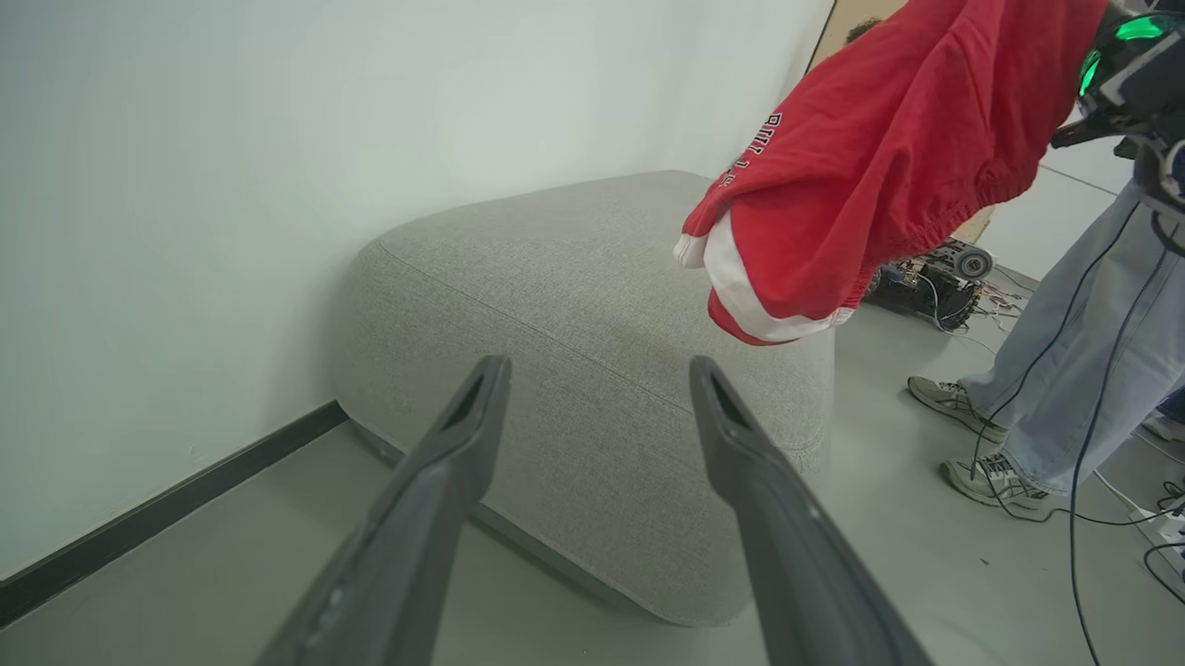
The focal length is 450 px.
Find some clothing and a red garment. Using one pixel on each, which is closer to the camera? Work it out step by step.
Clothing: at (1047, 414), depth ≈ 89.3 cm
Red garment: at (903, 141), depth ≈ 22.9 cm
Depths: 22.9 < 89.3
Answer: red garment
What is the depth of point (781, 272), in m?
0.280
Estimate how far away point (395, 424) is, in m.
0.499
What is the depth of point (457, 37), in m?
0.509
